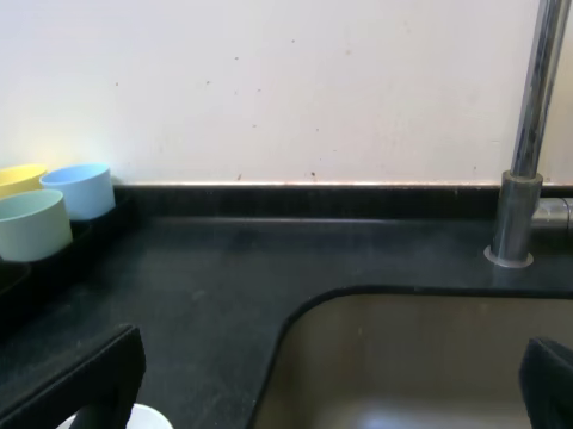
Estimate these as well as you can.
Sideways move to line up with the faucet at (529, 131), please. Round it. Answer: It's 17 centimetres right.
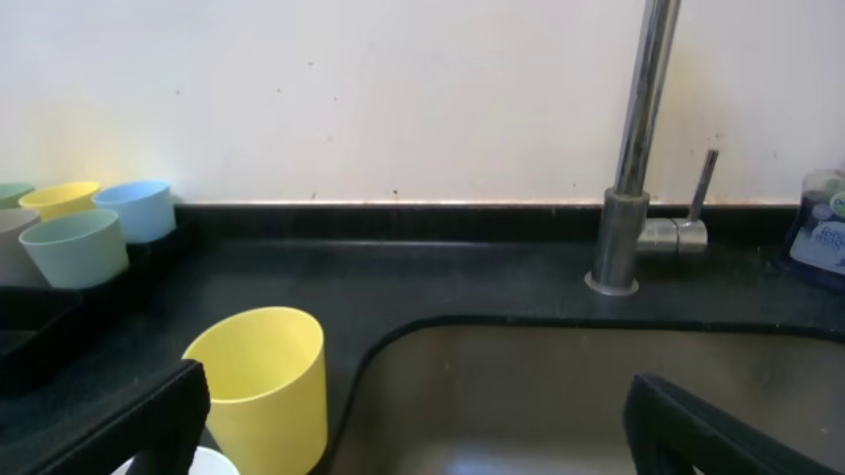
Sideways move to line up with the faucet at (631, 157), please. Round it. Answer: It's 17 centimetres right.
